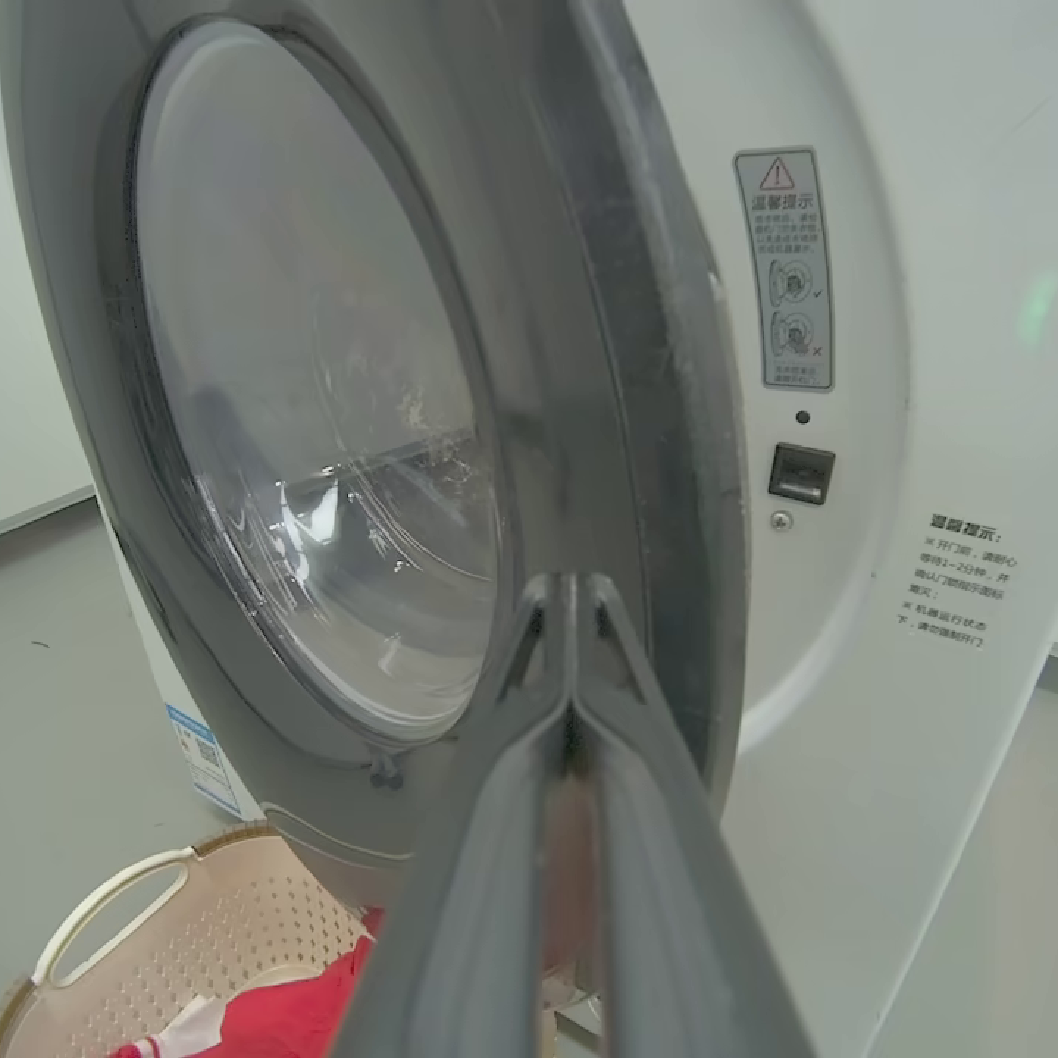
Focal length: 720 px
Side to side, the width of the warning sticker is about 0.9 inches.
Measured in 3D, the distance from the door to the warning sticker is 6.1 inches.
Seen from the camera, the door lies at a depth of 5.1 inches.
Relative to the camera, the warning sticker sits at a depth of 9.6 inches.
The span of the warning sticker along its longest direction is 3.0 inches.
